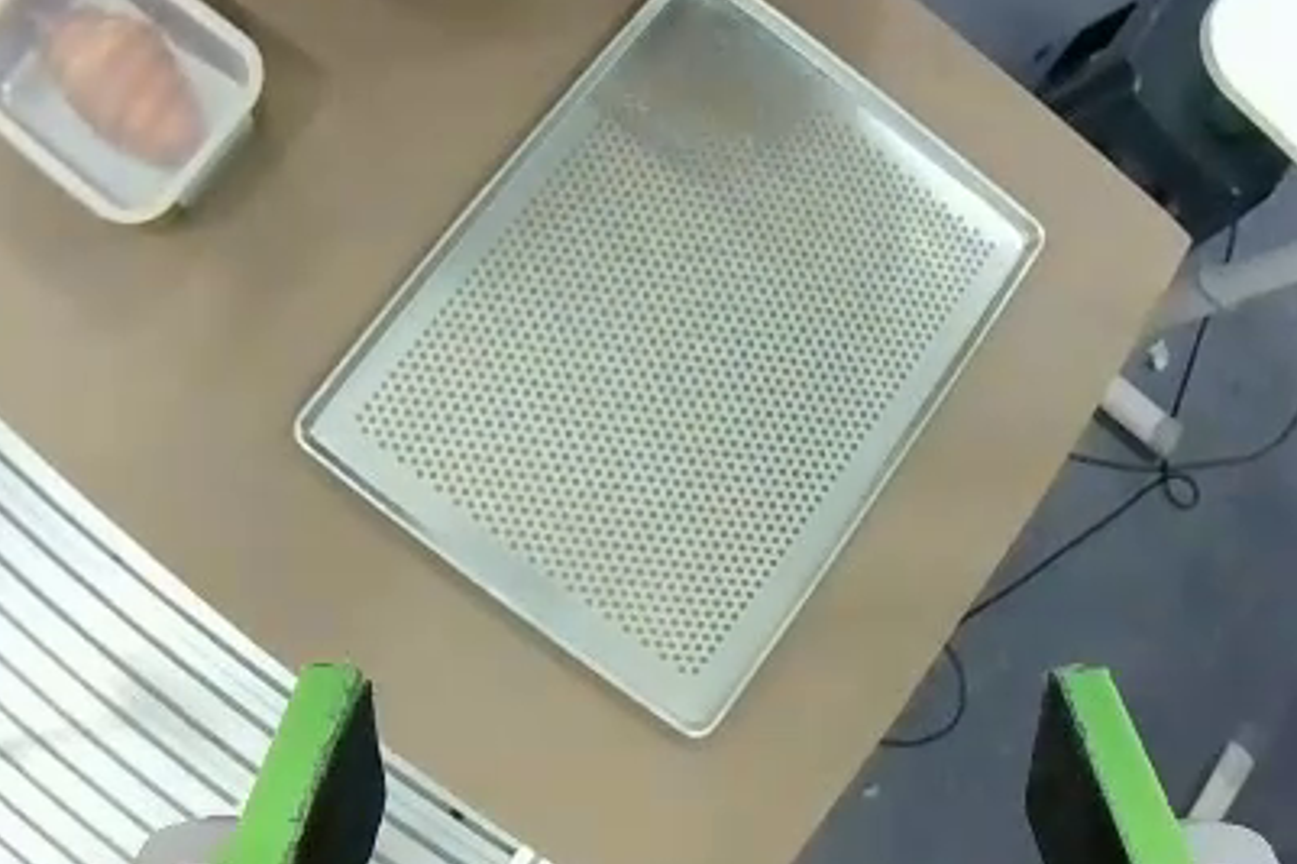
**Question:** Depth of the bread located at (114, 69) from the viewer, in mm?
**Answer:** 647 millimetres

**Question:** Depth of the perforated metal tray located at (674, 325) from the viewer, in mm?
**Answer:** 716 millimetres

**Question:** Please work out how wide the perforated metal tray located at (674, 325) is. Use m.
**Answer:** 0.309 metres

